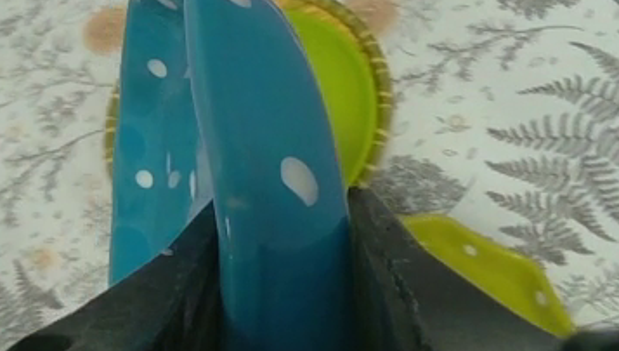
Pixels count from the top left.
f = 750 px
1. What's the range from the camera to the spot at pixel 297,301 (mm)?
about 112mm
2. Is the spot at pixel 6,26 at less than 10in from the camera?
no
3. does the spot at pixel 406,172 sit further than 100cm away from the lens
no
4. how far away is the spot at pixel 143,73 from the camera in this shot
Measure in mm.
about 256mm
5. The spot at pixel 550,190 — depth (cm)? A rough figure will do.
about 41cm
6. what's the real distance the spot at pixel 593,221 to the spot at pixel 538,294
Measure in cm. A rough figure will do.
about 6cm
